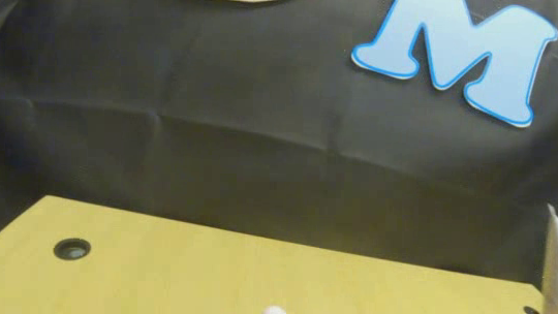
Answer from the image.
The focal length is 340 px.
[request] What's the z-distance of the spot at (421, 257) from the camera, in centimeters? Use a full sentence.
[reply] From where the picture was taken, the spot at (421, 257) is about 65.1 cm away.
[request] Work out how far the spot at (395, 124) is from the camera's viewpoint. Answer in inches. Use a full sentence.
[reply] The spot at (395, 124) appears at a camera distance of 23.4 in.
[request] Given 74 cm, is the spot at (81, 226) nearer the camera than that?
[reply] Yep.
